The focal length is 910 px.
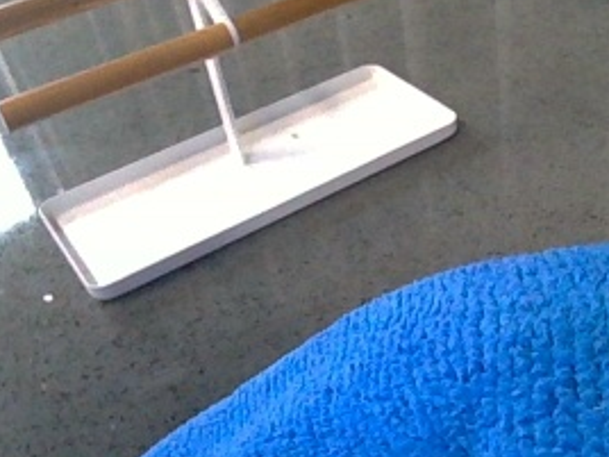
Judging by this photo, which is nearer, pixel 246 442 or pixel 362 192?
pixel 246 442

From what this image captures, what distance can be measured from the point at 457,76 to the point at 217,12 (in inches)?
8.38

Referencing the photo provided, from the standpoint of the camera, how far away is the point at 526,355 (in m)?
0.09

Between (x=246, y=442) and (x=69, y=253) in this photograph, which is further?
(x=69, y=253)

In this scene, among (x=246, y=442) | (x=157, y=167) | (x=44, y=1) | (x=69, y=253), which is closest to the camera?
(x=246, y=442)

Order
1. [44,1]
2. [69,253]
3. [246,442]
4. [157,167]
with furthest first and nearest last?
[157,167], [69,253], [44,1], [246,442]

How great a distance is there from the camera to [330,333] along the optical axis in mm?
125

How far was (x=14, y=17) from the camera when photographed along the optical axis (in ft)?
1.60

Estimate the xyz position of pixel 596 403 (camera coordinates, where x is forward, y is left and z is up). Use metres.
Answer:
(0.077, -0.026, -0.015)

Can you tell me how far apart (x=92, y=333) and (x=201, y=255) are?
0.07 meters

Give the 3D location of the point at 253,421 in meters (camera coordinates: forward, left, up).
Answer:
(0.133, 0.007, -0.028)

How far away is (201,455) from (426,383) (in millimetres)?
55

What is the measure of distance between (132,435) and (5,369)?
0.310 ft

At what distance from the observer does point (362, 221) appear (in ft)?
1.72

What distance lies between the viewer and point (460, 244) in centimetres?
49.1

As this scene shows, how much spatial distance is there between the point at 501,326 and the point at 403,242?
40.9cm

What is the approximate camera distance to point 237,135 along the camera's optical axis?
1.923 feet

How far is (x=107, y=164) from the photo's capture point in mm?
630

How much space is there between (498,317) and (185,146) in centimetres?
52.4

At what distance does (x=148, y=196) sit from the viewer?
0.58 meters

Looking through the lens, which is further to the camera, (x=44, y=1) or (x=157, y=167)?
(x=157, y=167)

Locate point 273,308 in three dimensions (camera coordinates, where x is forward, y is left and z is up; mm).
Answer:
(479, 15, -42)

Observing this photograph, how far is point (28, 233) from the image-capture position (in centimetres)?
58.0
